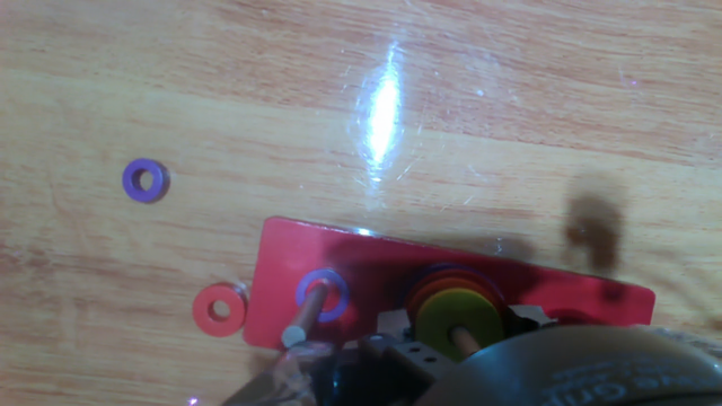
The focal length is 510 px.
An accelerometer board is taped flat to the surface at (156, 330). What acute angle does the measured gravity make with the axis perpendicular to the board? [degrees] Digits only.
0
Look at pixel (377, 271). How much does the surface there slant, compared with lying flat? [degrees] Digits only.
1
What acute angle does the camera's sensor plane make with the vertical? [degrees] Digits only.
87
